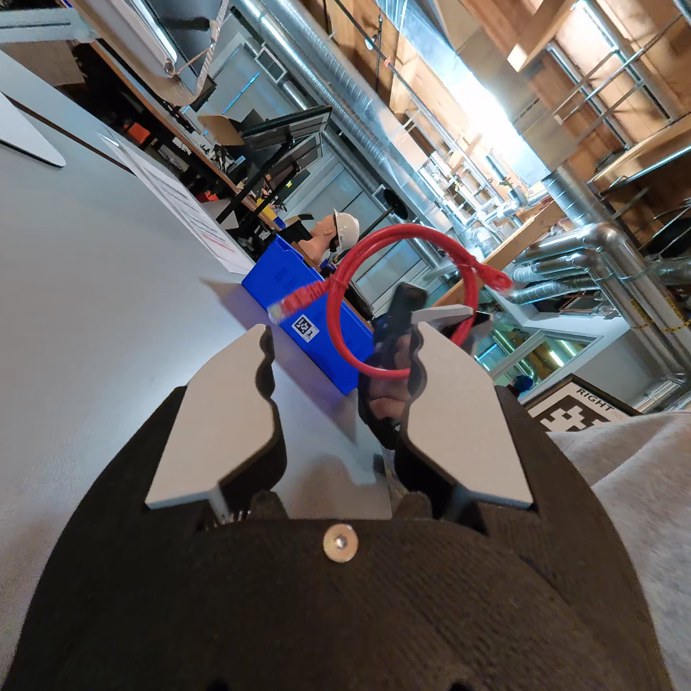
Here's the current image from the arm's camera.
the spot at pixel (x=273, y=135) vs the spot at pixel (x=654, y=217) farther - the spot at pixel (x=654, y=217)
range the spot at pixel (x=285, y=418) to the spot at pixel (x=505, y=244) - 127 inches
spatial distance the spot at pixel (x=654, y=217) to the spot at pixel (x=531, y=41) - 73 inches
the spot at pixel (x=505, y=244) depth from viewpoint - 112 inches
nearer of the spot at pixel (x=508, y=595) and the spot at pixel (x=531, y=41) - the spot at pixel (x=508, y=595)
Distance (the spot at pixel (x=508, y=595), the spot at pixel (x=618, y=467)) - 15 inches
